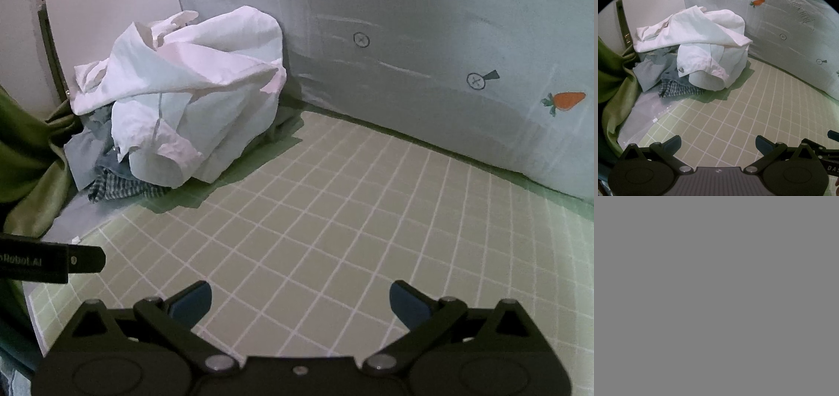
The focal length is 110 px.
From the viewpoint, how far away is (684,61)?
286 mm

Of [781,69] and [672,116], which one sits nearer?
[672,116]

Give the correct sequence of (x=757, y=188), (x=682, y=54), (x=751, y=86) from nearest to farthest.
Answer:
(x=757, y=188), (x=682, y=54), (x=751, y=86)

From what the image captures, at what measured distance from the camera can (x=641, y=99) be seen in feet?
1.140

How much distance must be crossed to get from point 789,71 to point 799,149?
0.479 meters

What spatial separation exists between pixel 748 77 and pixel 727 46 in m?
0.148

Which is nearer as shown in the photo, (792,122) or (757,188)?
(757,188)

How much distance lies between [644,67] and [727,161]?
42.0cm

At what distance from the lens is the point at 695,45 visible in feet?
0.917

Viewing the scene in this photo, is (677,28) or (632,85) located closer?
(677,28)

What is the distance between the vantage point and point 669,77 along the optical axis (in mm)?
326

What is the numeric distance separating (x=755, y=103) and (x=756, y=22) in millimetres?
376

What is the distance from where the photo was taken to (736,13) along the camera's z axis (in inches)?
15.09

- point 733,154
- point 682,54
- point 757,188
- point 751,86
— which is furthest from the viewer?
point 751,86

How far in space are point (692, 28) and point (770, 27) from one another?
13.06 inches

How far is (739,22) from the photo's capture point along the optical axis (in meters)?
0.383

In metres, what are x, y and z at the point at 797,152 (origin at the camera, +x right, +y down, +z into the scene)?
(0.061, 0.036, 0.065)

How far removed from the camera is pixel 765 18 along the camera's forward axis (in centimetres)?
33.1

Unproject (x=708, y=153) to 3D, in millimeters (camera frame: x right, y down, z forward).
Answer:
(-23, 105, 231)

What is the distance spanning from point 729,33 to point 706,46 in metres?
0.097

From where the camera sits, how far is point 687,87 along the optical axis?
1.096 feet

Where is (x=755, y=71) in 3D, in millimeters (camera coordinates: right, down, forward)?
(148, -137, 423)

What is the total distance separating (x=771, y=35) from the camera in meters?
0.383
